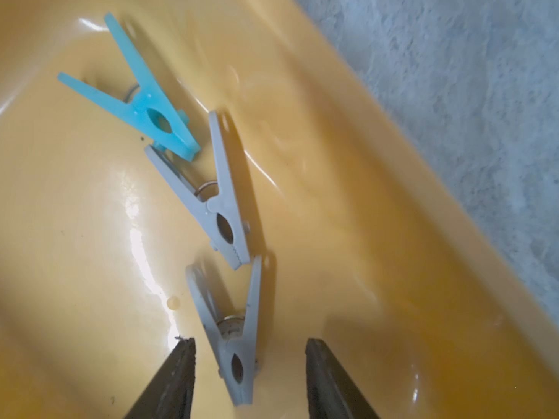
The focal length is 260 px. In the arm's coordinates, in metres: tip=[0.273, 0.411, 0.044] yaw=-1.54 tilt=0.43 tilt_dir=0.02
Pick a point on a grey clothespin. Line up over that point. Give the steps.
Grey clothespin: pixel (235, 354)
Where the gripper would land: (252, 329)
Error right in the picture ≈ -0.007 m
Error up in the picture ≈ -0.010 m
Picture right, in the arm's axes = (cos(yaw), sin(yaw)) = (cos(-1.54), sin(-1.54)) = (0.031, -1.000)
Picture up, in the arm's axes = (-sin(yaw), cos(yaw)) = (1.000, 0.031)
Move = error right × picture right + error up × picture up = -0.007 × (0.031, -1.000) + (-0.010) × (1.000, 0.031) = (-0.010, 0.007) m
New position = tip + move = (0.273, 0.411) + (-0.010, 0.007) = (0.263, 0.418) m
Length of the move = √((-0.010)² + 0.007²) = 0.012 m
Lined up already (within 0.02 m)? 0.012 < 0.02, so yes
